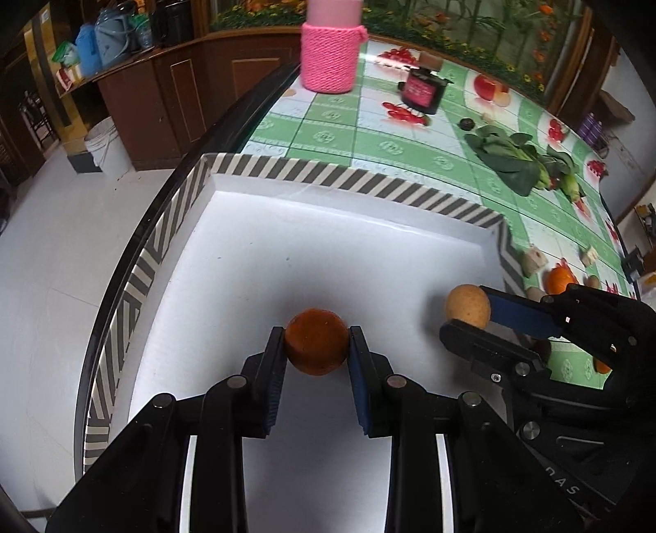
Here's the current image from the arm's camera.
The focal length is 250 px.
(1) At what distance from the camera does point column 218, row 315 appear, in inches? Return JSON.
Solution: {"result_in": 5.3}
(2) At what distance from the camera does the white tray at column 328, row 254 appear, in inches? Return JSON.
Solution: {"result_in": 6.3}
(3) At what distance from the camera does the dark orange round fruit at column 317, row 341 appear, in inches? Return JSON.
Solution: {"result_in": 4.1}
(4) At what distance from the camera does point column 117, row 379 appear, in inches? Return JSON.
Solution: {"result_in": 3.6}
(5) At what distance from the camera does point column 111, row 179 appear, in inches? Return JSON.
Solution: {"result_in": 47.3}
(6) At what distance from the camera does point column 378, row 253 appear, in inches? Return JSON.
Solution: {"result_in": 6.4}
(7) What's the distance from my viewpoint to point column 355, row 64, in inches? Return JSON.
Solution: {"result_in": 9.9}
